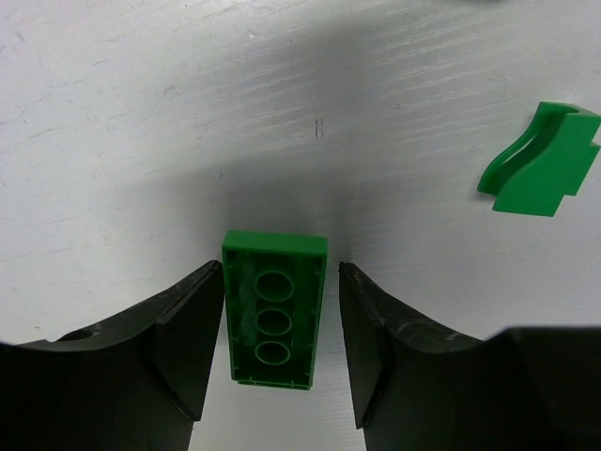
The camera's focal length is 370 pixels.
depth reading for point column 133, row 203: 14.2 centimeters
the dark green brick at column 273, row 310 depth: 12.6 centimeters
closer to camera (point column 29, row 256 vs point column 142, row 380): point column 142, row 380
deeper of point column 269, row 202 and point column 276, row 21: point column 269, row 202
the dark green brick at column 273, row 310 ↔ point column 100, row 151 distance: 8.4 centimeters
